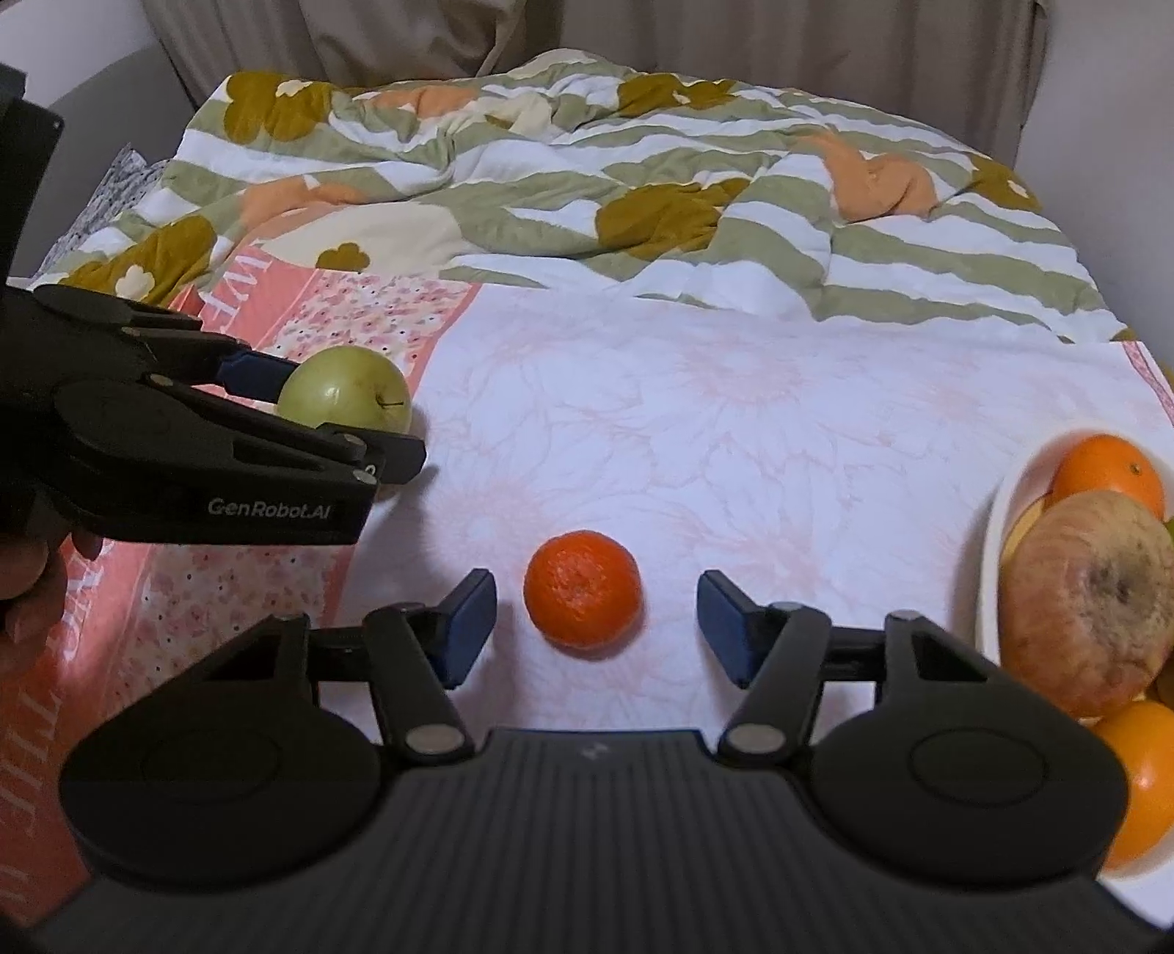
Prompt: Is the small orange fruit located at (x=580, y=591)'s width under 7 centimetres? True or false?
Response: True

